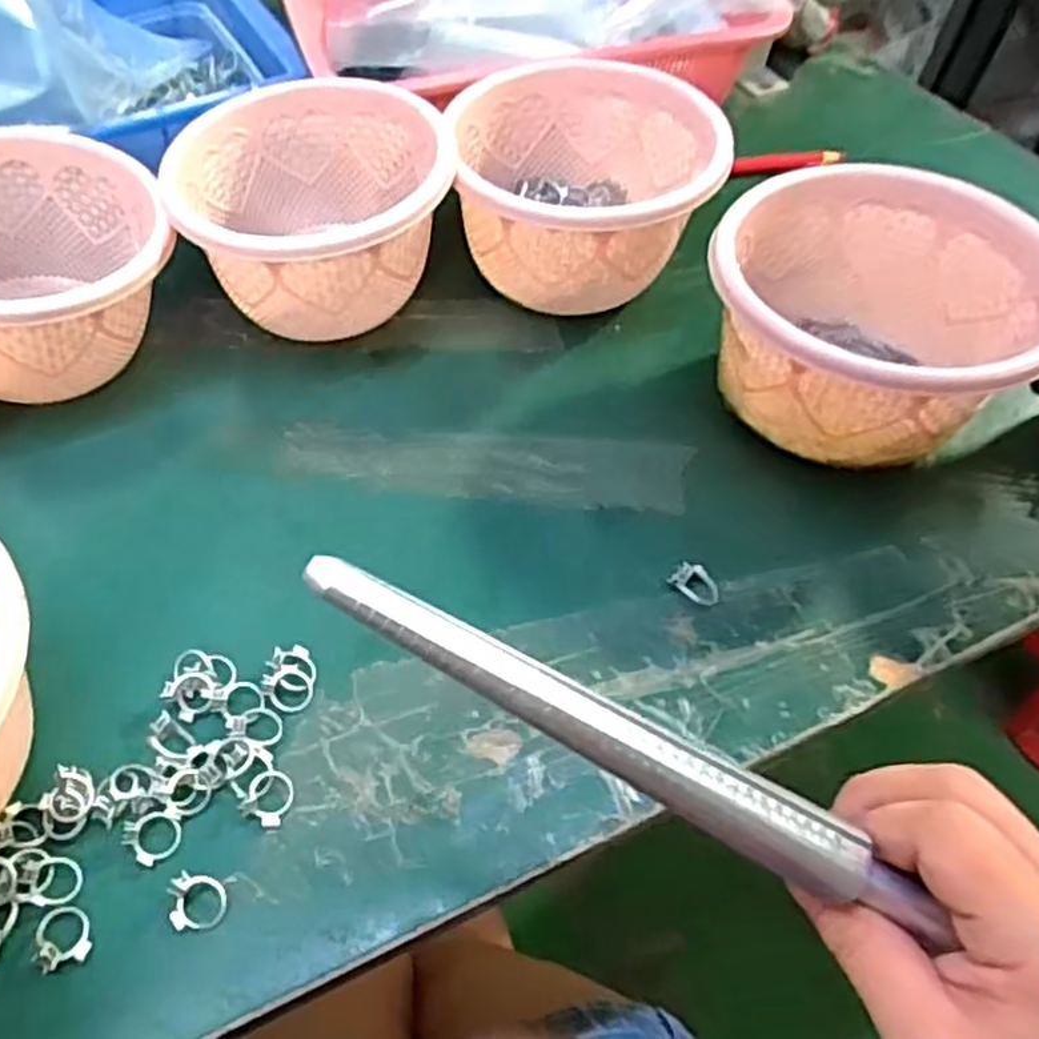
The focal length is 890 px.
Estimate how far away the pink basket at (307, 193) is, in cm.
48.2
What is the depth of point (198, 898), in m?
0.316
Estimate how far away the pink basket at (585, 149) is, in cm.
49.9
